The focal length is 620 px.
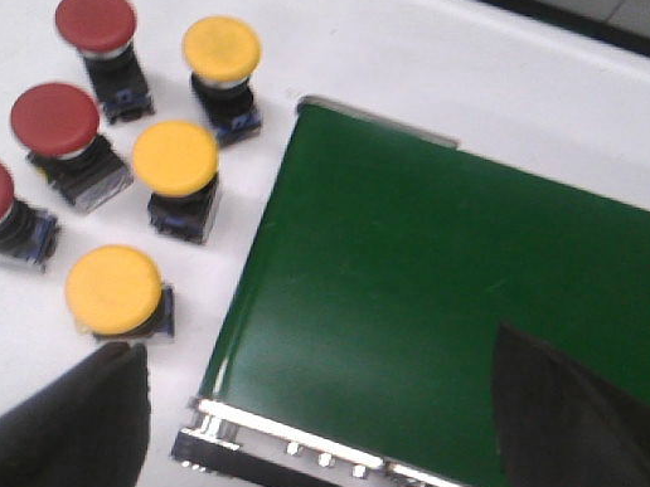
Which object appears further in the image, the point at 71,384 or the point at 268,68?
the point at 268,68

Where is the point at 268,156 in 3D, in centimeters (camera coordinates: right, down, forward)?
(-3.3, -5.1, 36.0)

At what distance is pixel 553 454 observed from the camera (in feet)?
0.33

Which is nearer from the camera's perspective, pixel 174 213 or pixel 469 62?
pixel 174 213

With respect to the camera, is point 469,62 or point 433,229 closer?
point 433,229

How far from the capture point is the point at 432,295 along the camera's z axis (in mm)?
273

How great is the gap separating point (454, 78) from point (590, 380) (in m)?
0.33

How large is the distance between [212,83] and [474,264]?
0.506 feet

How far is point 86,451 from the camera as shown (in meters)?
0.09

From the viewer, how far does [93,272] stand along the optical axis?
0.25 m

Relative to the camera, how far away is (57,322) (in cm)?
31.6

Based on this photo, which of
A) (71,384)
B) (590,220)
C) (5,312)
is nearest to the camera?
(71,384)

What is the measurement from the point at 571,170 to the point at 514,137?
3.9 centimetres

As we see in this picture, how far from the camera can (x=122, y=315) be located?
0.25 m

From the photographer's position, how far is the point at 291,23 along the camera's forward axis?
1.290 feet

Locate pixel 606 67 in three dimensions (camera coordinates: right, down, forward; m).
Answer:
(0.186, -0.117, 0.412)

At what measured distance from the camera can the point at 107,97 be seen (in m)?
0.33

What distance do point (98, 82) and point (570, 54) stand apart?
0.975 ft

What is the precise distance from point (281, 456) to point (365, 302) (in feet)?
0.24

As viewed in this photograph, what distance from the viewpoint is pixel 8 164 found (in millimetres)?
342

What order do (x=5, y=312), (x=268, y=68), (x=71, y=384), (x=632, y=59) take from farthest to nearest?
1. (x=632, y=59)
2. (x=268, y=68)
3. (x=5, y=312)
4. (x=71, y=384)

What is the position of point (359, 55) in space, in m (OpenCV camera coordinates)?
(0.022, -0.119, 0.390)

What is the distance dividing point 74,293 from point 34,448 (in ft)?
0.60
